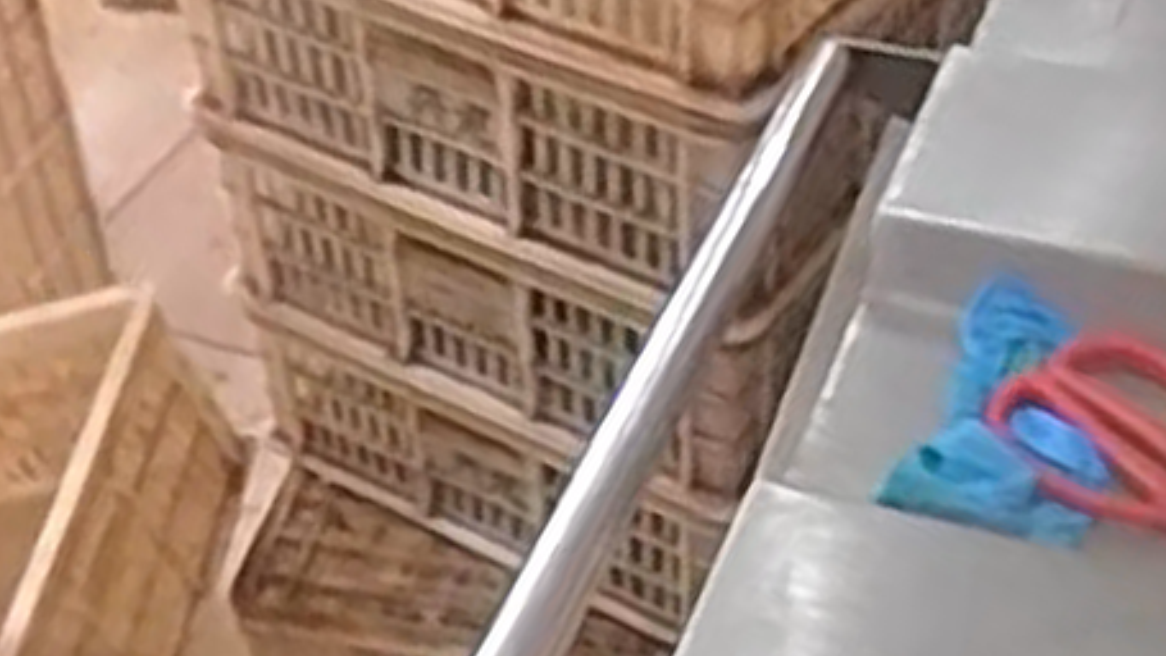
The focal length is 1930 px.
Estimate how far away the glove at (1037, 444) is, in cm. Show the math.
Edges: (1029, 285), (920, 516)
True size: about 9.5 cm
Apparent size = sqrt((1029 - 920)^2 + (516 - 285)^2) = 255 px
Depth = focal length * true size / apparent size = 1930 * 9.5 / 255 = 71.9 cm
